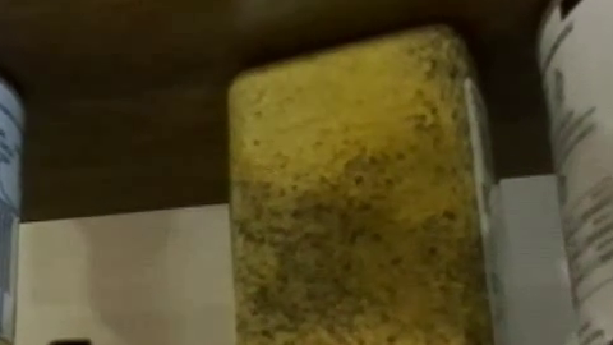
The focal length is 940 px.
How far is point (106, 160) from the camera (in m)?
0.283
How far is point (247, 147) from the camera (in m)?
0.218
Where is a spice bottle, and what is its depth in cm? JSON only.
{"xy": [363, 265], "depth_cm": 19.6}
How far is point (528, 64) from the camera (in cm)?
23.1
